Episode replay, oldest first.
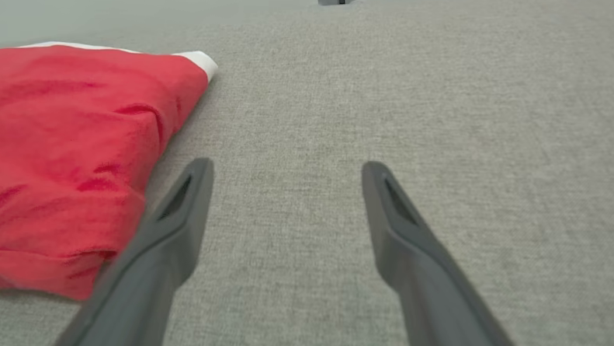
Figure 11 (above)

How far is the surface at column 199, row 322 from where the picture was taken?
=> 144 millimetres
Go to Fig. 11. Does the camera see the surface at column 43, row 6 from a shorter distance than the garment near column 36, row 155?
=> No
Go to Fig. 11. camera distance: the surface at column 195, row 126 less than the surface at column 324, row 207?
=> No
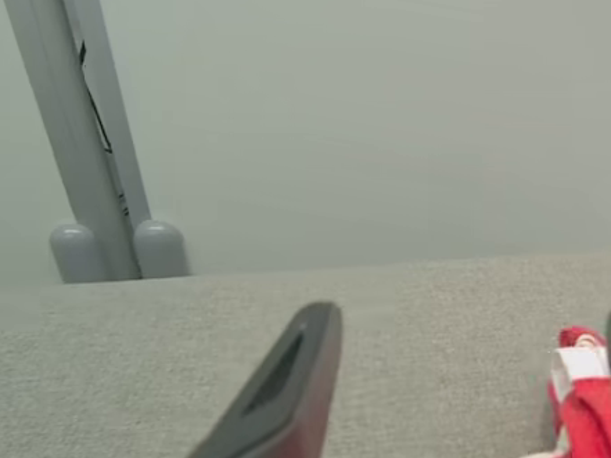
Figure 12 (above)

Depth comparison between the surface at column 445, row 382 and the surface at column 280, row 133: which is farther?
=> The surface at column 280, row 133
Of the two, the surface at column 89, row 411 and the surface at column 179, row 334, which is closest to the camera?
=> The surface at column 89, row 411
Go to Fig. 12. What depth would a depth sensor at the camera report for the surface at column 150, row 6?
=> 569 millimetres
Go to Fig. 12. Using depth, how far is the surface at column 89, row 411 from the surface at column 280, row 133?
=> 371 millimetres
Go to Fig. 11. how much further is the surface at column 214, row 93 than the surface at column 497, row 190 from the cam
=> 81 millimetres
